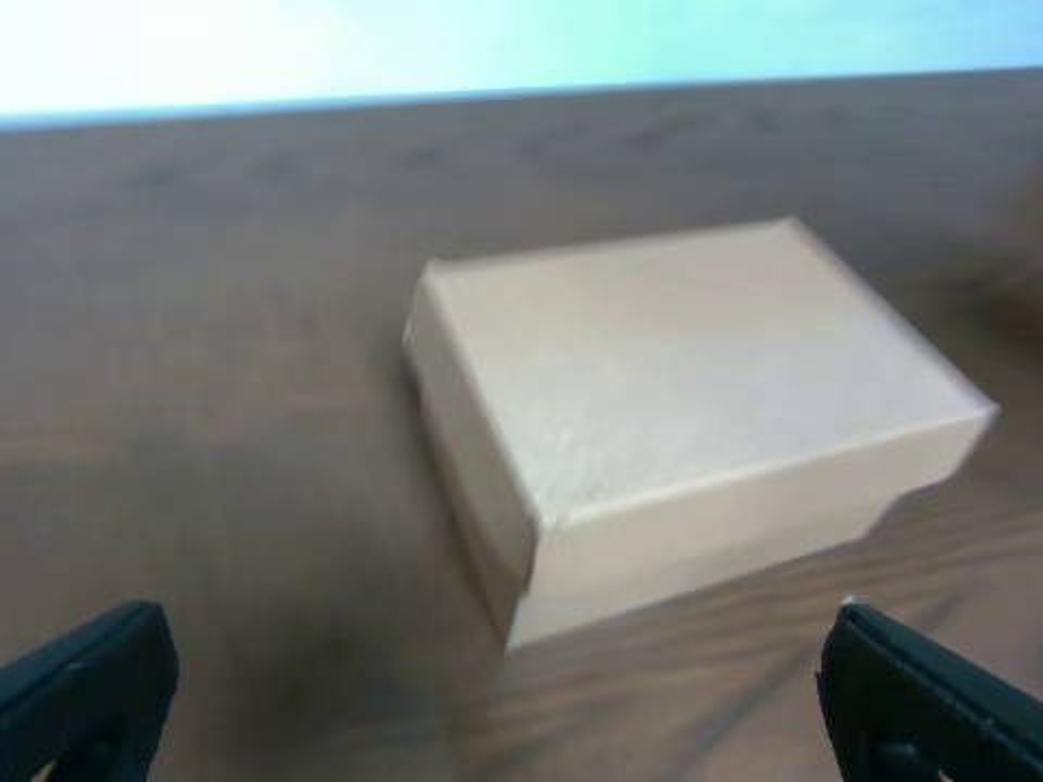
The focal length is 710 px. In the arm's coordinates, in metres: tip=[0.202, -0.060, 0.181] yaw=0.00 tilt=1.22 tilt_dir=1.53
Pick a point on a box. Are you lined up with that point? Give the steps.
Box: pixel (692, 405)
Spot straight below the gripper: below the picture
Gap right in the picture ≈ 0.084 m
Gap up in the picture ≈ 0.135 m
Picture right, in the arm's axes = (cos(yaw), sin(yaw)) = (cos(0.00), sin(0.00)) = (1.000, 0.000)
Picture up, in the arm's axes = (-sin(yaw), cos(yaw)) = (0.000, 1.000)
Move = gap right · picture right + gap up · picture up = 0.084 · (1.000, 0.000) + 0.135 · (0.000, 1.000) = (0.084, 0.135) m
New position = tip + move = (0.202, -0.060) + (0.084, 0.135) = (0.286, 0.075) m
Length of the move = √(0.084² + 0.135²) = 0.159 m
Lined up (within 0.02 m)? 0.159 ≥ 0.02, so no
